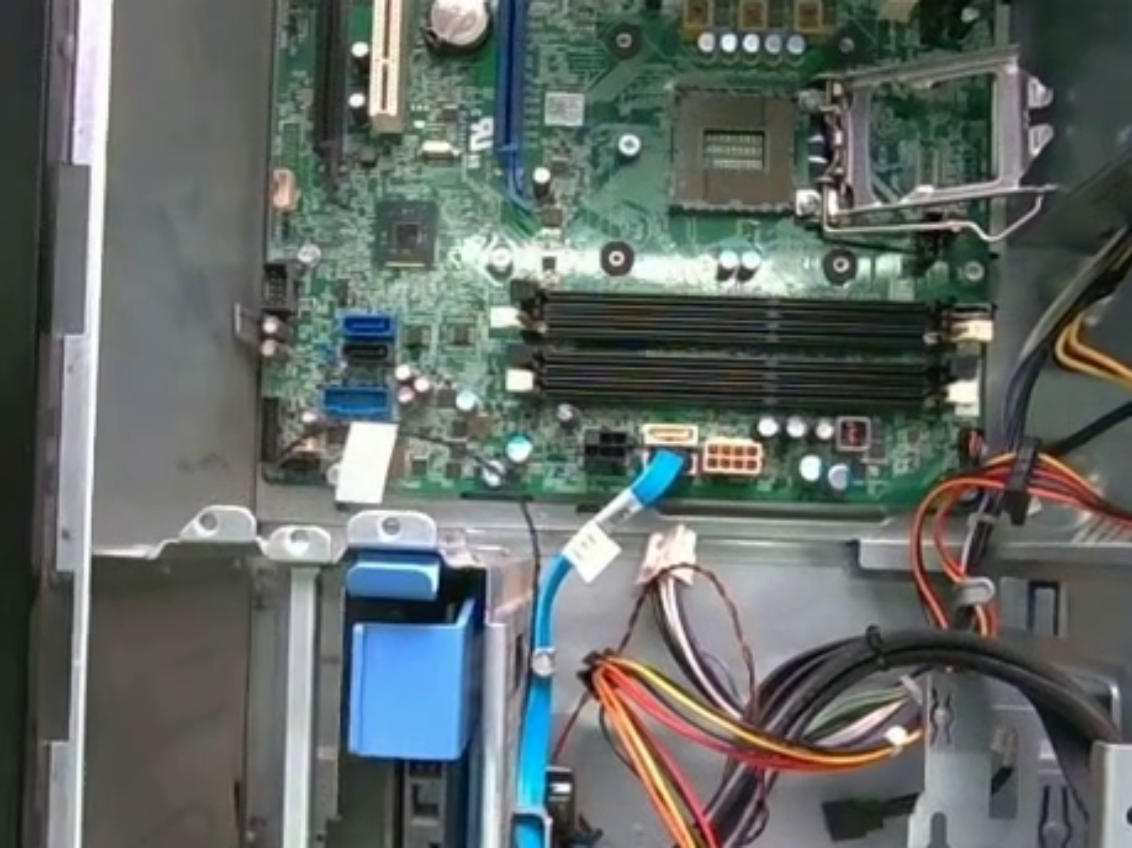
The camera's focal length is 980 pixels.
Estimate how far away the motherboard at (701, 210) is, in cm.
33.3
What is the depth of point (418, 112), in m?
0.339
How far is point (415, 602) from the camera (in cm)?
19.7
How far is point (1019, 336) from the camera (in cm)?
33.9
